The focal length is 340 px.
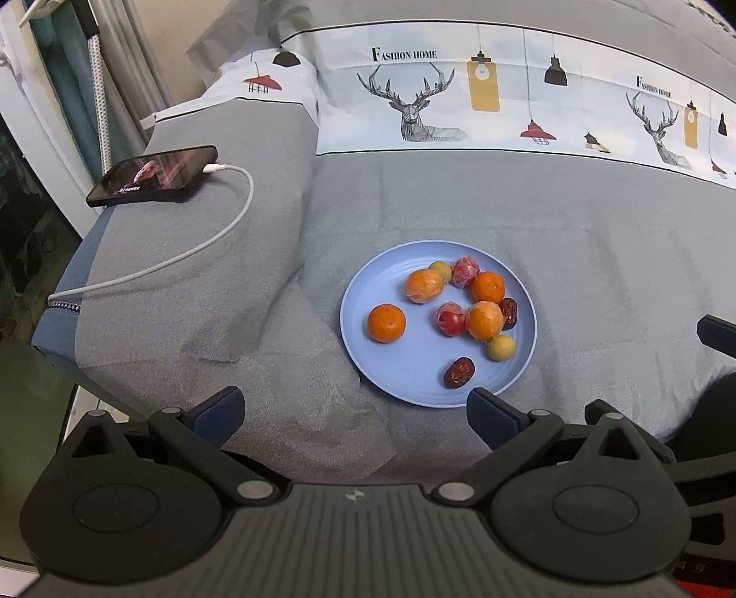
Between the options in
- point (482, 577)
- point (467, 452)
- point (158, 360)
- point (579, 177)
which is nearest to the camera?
point (482, 577)

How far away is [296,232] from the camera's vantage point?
346 millimetres

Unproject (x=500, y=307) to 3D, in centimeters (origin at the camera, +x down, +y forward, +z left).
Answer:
(0.0, 33.3, -14.6)

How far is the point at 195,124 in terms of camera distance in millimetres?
369

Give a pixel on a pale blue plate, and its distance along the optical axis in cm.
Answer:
(368,295), 36.5 cm

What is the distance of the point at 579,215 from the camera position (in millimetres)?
419

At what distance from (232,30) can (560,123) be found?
737 millimetres

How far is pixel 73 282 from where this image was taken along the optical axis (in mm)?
220

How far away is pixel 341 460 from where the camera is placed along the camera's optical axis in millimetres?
246

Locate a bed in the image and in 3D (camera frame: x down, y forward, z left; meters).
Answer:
(460,207), at (-0.140, 0.451, -0.142)

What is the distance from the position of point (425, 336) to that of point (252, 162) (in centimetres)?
26.2

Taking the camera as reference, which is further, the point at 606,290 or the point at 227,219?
the point at 606,290

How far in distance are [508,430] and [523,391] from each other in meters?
0.23

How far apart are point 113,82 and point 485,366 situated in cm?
91.6

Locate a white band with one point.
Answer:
[460,92]

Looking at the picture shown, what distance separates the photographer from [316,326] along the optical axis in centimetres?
34.2

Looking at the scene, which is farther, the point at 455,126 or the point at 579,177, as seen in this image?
the point at 455,126

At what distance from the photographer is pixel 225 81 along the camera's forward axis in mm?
447

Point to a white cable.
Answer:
(193, 250)

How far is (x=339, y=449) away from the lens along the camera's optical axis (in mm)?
252

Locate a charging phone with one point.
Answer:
(152, 175)

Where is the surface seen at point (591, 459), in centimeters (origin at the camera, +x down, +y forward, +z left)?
(3.6, 6.1, -5.4)
